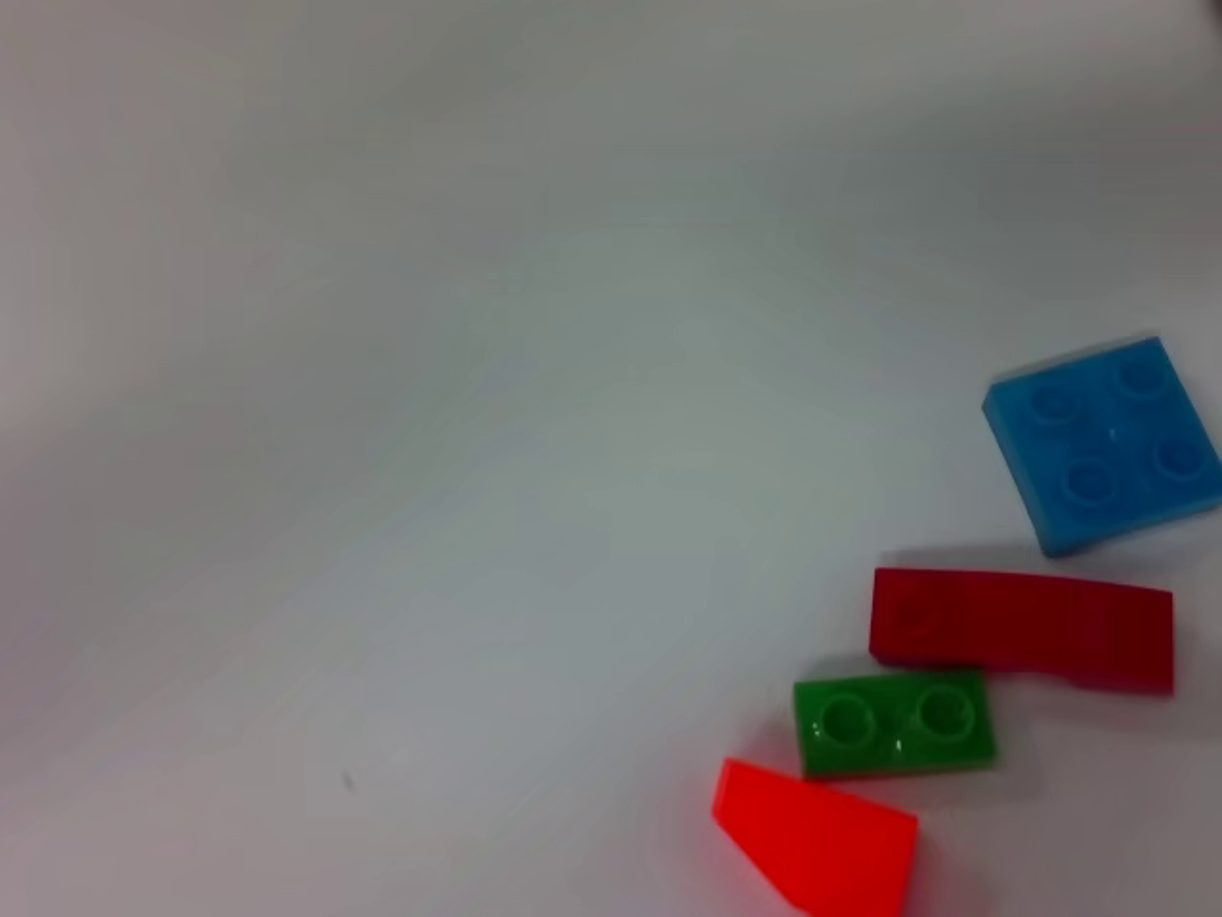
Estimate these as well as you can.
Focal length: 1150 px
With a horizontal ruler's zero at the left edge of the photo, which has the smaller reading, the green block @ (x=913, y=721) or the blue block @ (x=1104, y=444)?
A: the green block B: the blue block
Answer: A: the green block
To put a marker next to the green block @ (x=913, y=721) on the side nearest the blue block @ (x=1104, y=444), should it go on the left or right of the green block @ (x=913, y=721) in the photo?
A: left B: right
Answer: B: right
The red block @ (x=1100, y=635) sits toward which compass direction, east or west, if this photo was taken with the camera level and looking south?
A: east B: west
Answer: B: west
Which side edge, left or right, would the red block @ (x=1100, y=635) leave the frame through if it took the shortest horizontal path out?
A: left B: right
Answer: B: right
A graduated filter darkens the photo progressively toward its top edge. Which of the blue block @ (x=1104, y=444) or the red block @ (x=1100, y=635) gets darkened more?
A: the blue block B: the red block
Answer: A: the blue block
